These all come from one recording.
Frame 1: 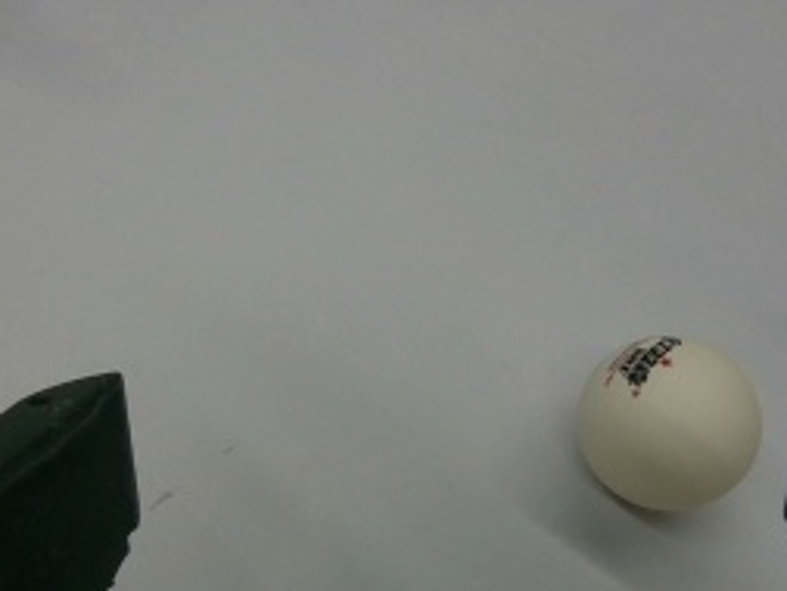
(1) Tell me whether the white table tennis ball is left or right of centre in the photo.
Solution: right
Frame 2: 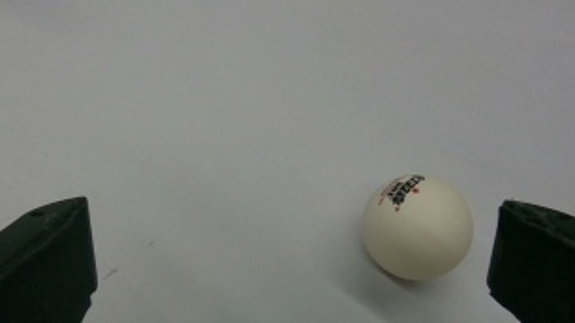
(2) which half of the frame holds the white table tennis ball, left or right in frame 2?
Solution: right
